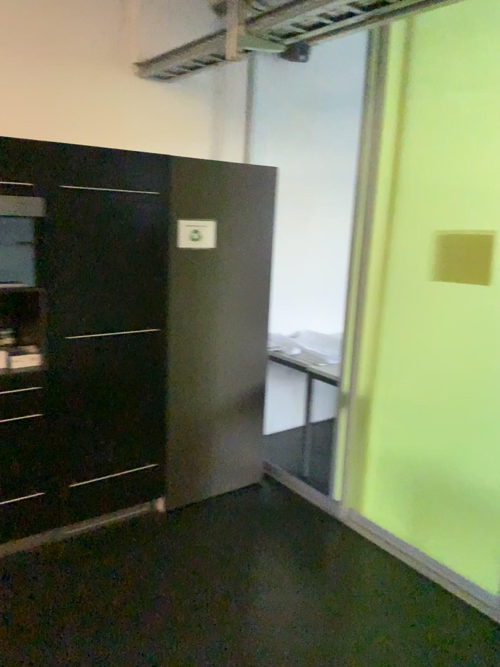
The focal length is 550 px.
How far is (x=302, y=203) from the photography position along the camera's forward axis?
405cm

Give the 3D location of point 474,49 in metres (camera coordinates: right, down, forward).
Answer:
(0.90, -1.11, 2.22)

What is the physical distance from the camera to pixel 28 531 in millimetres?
2666

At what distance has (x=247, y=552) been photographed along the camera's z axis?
8.83 ft

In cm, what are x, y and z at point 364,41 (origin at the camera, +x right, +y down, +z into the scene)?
(61, -149, 290)

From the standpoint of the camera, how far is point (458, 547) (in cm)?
247

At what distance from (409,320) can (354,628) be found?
1.33m

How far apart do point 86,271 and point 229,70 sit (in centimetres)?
175

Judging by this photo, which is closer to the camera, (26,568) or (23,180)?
(23,180)

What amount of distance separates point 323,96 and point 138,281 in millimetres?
2184

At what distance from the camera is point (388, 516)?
2.79 metres

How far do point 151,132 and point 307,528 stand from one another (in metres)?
2.39

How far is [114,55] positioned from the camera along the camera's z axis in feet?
9.89

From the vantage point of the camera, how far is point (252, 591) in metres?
2.41

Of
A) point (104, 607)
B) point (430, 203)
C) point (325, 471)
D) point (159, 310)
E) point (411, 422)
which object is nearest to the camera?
point (104, 607)

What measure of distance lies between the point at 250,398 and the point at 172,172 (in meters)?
1.39

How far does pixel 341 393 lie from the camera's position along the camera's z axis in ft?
9.62

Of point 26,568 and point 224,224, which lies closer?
point 26,568

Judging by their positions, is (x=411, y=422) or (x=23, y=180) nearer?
(x=23, y=180)

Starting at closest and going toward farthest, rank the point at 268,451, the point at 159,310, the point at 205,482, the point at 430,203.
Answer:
1. the point at 430,203
2. the point at 159,310
3. the point at 205,482
4. the point at 268,451

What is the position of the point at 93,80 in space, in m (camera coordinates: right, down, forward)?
(-0.83, -1.32, 2.96)

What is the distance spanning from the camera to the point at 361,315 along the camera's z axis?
2809 millimetres

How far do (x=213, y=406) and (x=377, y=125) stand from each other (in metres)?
1.71
